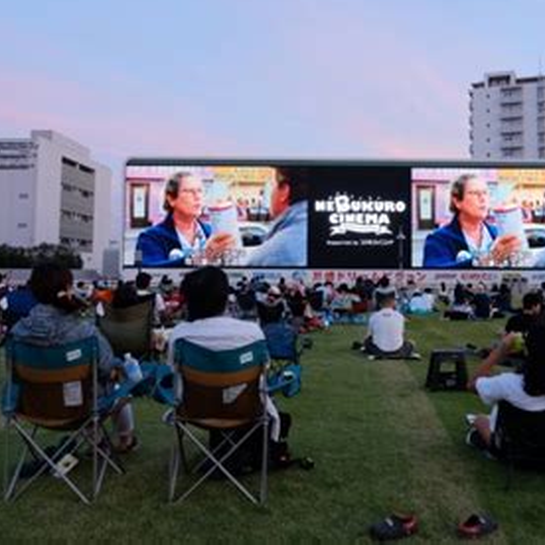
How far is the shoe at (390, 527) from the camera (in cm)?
328.3
